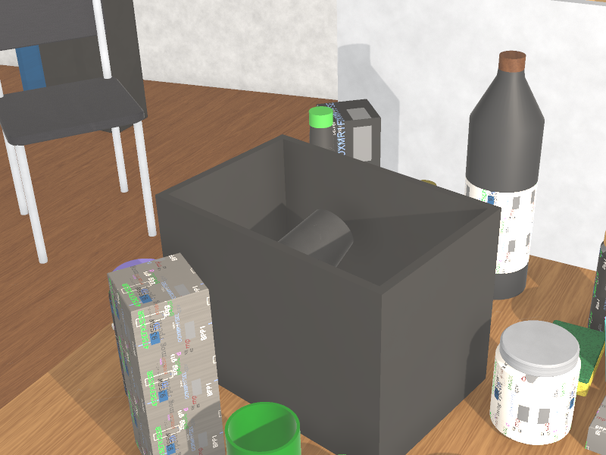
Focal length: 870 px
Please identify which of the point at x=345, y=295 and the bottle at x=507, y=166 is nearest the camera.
point at x=345, y=295
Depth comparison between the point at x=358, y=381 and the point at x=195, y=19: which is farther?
point at x=195, y=19
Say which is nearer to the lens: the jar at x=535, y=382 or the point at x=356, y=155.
jar at x=535, y=382
